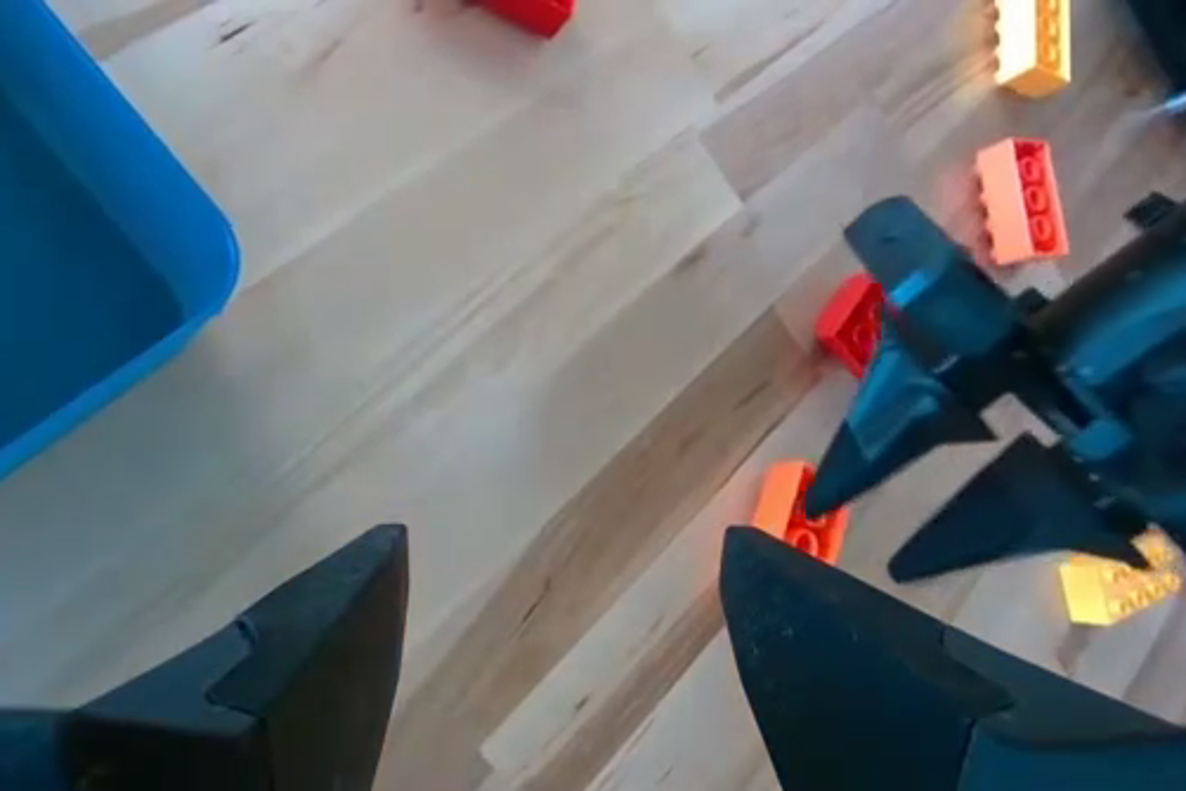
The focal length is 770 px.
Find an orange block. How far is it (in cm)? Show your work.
Location: (1019, 190)
Edges: (1009, 138), (1031, 259)
Size in the image = √((1031 − 1009)² + (259 − 138)²) = 123 px
True size ≈ 6.6 cm
Depth = focal length × true size / size in the image = 770 × 6.6 / 123 = 41.3 cm
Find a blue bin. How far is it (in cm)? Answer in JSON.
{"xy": [12, 239], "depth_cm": 23.7}
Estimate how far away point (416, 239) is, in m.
0.292
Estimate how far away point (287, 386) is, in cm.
26.7
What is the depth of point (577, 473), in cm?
30.9
